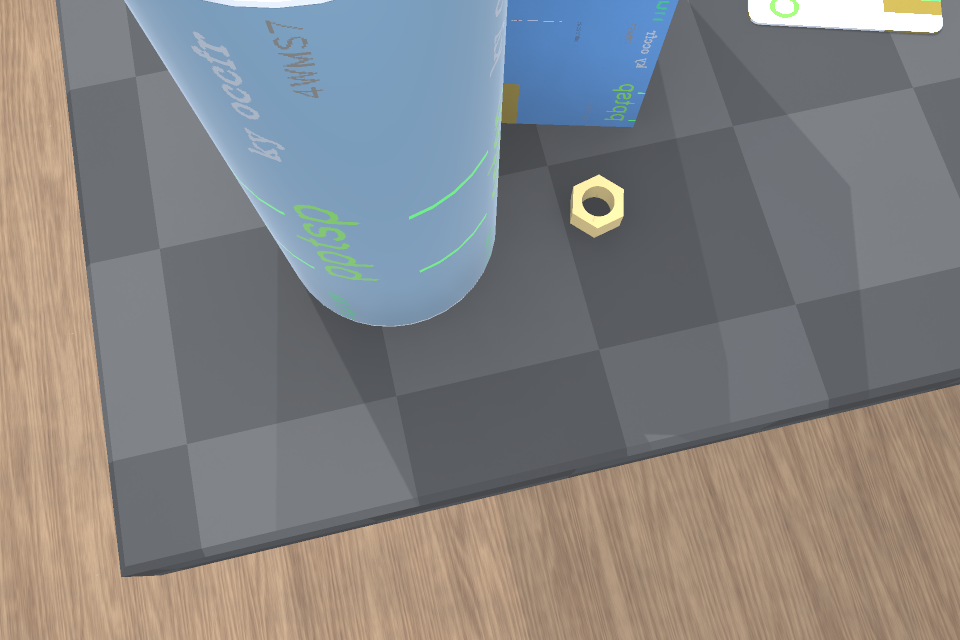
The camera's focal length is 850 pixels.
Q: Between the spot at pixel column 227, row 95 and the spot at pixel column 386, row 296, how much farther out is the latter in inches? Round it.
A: 3
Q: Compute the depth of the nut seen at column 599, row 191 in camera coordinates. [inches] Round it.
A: 9
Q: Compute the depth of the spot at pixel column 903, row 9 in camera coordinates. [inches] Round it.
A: 9
